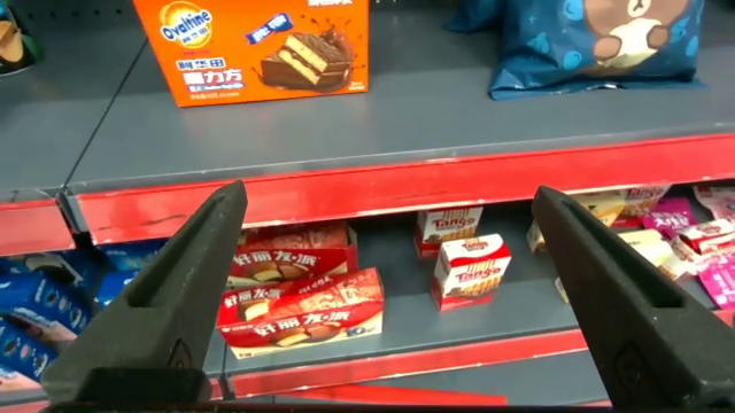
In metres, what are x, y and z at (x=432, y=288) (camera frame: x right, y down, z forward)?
(0.123, 0.150, 0.685)

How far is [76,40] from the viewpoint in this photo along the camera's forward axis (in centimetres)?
45.9

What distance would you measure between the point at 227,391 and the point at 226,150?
0.474 metres

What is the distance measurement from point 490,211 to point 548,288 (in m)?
0.190

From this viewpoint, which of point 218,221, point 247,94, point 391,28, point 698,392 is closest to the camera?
point 698,392

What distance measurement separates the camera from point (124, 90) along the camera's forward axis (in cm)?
37.8

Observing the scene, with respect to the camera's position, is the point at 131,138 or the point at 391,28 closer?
the point at 131,138

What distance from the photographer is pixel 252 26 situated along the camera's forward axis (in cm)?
31.5

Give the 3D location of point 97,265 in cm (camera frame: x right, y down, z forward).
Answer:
(-49.0, 10.9, 68.4)

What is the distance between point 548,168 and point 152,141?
338 mm

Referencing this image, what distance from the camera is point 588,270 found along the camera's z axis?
9.4cm

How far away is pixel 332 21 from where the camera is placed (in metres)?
0.326

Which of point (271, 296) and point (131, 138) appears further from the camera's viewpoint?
point (271, 296)

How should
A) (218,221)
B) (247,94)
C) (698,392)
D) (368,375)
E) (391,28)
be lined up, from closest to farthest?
(698,392), (218,221), (247,94), (391,28), (368,375)

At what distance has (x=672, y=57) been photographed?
1.095 ft

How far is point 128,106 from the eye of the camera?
1.170 ft

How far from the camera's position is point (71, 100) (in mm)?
366

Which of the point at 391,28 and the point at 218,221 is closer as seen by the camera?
the point at 218,221

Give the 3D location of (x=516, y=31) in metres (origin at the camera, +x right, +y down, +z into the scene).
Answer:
(0.142, -0.164, 0.350)

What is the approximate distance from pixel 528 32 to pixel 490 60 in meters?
0.085

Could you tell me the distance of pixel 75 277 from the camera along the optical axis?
666 mm

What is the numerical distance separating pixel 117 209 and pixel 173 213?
0.040m

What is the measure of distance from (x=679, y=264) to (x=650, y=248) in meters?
0.088
